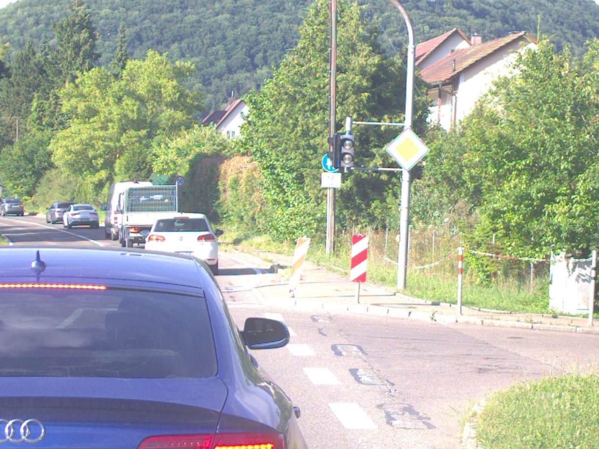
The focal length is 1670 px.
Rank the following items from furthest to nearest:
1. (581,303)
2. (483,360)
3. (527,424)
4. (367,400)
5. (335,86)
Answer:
(335,86)
(581,303)
(483,360)
(367,400)
(527,424)

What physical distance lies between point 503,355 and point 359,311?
6697mm

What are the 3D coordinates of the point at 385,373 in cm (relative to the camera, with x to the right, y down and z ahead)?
(84, 145, 1633)

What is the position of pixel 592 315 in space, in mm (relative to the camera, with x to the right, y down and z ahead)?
(4816, 1480, 27616)

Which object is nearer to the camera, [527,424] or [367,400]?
[527,424]

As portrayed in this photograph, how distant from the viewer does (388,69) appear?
53.3m

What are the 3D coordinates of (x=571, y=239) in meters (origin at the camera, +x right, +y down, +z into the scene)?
(4.45, 0.24, 27.47)

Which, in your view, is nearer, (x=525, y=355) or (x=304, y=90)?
(x=525, y=355)

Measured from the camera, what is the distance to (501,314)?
26799mm

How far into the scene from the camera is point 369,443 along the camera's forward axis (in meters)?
11.3

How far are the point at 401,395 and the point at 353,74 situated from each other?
39.0m

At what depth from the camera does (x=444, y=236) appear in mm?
40995

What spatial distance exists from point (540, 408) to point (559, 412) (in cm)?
36

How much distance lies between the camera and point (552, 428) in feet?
36.2

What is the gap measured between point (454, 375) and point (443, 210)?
28801mm

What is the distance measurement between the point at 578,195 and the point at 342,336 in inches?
337

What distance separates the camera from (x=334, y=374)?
52.7 feet

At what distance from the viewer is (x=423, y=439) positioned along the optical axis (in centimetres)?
1158

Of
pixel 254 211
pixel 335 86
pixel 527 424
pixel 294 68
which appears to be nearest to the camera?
pixel 527 424

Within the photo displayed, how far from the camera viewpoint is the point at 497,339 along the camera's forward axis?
73.9ft

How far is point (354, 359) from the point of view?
1782 cm

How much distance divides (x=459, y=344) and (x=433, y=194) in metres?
24.3

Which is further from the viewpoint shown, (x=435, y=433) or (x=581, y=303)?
(x=581, y=303)
